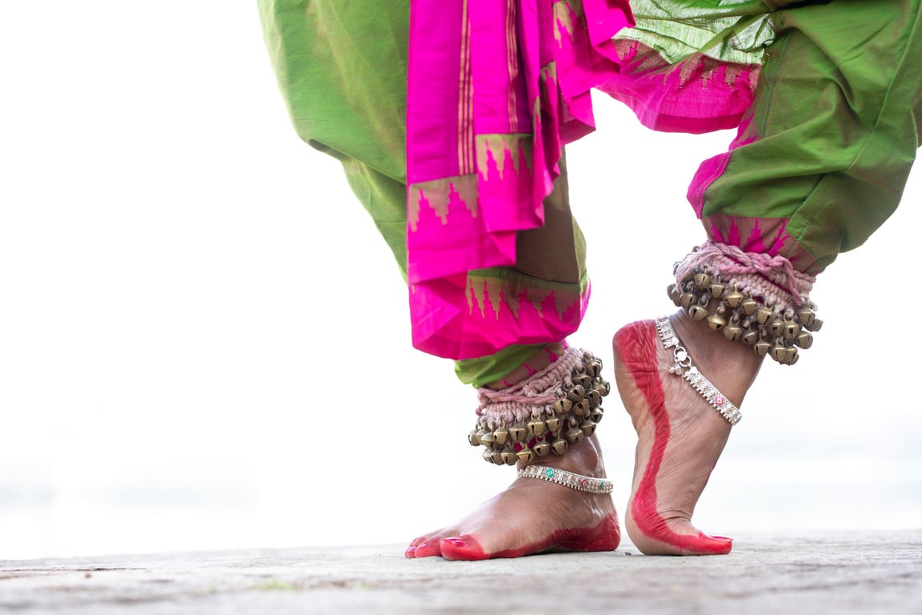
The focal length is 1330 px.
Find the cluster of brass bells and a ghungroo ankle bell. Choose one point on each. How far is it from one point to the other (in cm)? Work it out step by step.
Cluster of brass bells: at (746, 316), depth ≈ 119.3 cm
Ghungroo ankle bell: at (541, 412), depth ≈ 125.5 cm
Gap across the image ≈ 20.1 cm
Depth gap = 125.5 − 119.3 = 6.2 cm
Distance = √(gap across the image² + depth gap²) = √(20.1² + 6.2²) = 21.0 cm
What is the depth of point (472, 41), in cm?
107.5
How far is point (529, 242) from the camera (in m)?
1.185
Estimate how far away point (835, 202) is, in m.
1.166
